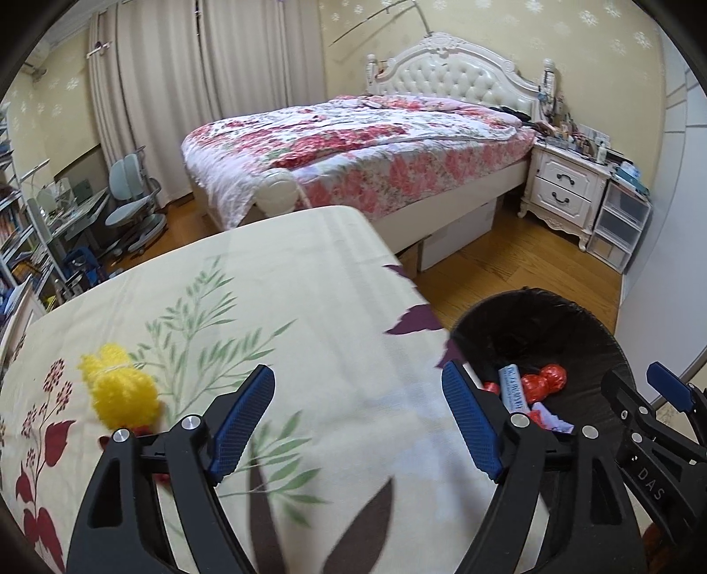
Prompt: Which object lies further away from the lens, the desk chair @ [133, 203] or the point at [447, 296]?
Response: the desk chair @ [133, 203]

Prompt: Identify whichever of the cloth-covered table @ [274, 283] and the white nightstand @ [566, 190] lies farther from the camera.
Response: the white nightstand

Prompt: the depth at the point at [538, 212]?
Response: about 56.4 inches

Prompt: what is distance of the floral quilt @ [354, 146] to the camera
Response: about 25.4 inches

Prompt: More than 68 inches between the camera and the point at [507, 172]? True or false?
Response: false

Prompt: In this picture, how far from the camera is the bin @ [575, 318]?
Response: about 11.0 inches

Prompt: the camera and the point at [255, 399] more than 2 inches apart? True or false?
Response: true

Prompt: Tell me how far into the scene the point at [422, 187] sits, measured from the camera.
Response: about 32.1 inches

